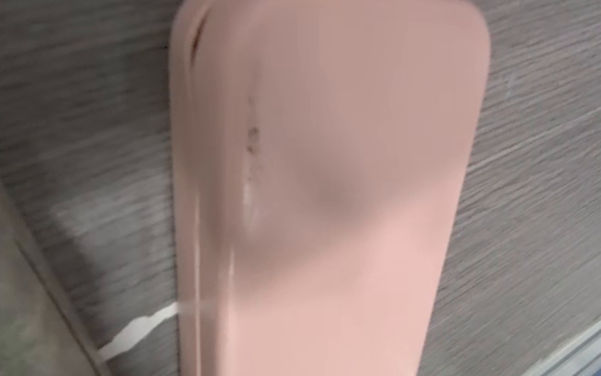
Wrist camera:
Estimate the distance between the camera and the spot at (266, 112). (Unit: inches)

Roughly 3.0 inches.

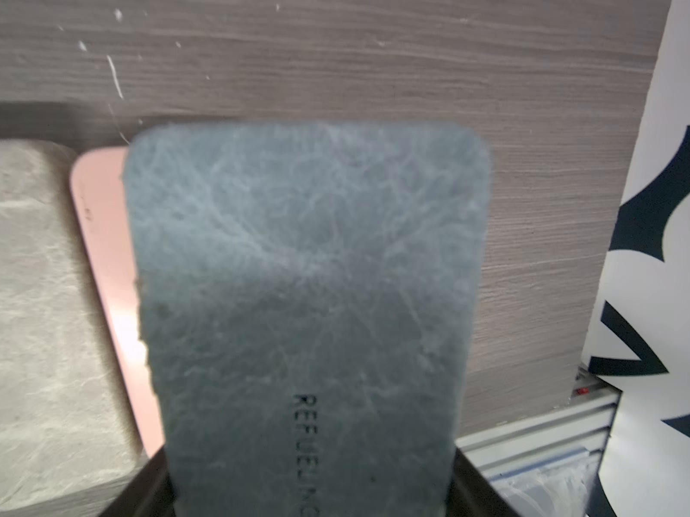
Estimate the distance between the camera and the spot at (651, 79). (Unit: inches)

Roughly 9.4 inches.

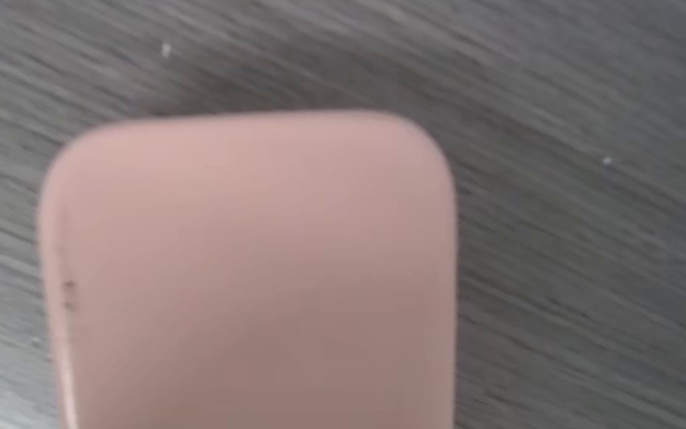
Estimate the distance between the camera and the spot at (104, 1). (Unit: inches)

Roughly 4.1 inches.

